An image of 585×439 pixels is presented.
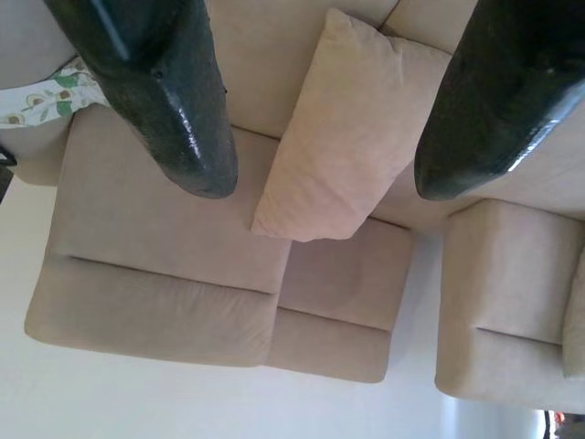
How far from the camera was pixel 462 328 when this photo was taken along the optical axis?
1.087 m

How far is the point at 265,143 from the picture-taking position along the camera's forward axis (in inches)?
37.12

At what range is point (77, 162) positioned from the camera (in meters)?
0.856

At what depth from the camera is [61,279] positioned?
34.10 inches

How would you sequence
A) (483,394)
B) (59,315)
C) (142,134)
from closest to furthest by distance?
(142,134)
(59,315)
(483,394)

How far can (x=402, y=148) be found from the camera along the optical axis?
682 mm

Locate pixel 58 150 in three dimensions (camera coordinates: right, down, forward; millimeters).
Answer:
(-578, -187, 890)

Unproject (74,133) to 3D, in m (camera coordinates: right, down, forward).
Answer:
(-0.515, -0.217, 0.850)

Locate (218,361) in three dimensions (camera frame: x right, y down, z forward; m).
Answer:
(-0.197, 0.344, 0.936)

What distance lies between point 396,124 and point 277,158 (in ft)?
0.874

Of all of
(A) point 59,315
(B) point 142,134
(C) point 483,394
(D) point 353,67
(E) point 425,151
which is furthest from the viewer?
(C) point 483,394

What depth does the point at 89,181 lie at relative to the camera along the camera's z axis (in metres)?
0.861

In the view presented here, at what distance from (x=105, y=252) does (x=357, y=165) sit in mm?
631

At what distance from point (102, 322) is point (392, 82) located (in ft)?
2.694

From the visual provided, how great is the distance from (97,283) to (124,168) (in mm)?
285

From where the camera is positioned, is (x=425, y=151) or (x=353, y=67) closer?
(x=425, y=151)

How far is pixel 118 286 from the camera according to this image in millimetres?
885

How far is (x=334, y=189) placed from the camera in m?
0.769

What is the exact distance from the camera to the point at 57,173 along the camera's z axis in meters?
0.978

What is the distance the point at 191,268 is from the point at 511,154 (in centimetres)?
90.6

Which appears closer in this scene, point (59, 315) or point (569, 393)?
point (59, 315)

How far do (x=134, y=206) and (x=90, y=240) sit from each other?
0.132 meters

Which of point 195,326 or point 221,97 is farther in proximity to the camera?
point 195,326
